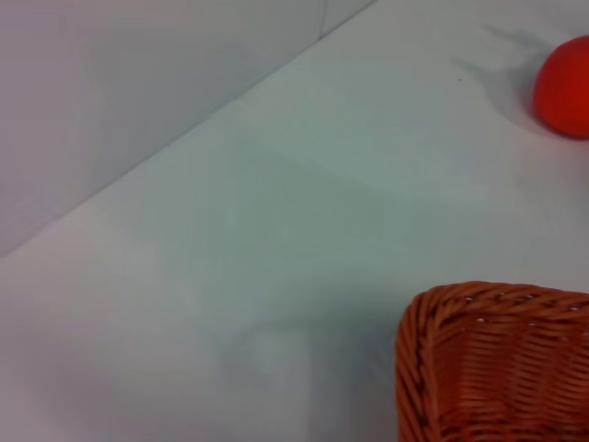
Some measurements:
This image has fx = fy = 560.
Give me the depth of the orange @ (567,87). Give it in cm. About 44.5 cm from the camera.
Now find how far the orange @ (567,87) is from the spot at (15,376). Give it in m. Roughly 0.438 m.
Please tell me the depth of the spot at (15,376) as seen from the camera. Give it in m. Looks like 0.318 m.
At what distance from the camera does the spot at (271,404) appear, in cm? About 32.2 cm.
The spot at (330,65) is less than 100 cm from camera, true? Yes.
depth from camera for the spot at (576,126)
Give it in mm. Estimated at 460 mm.
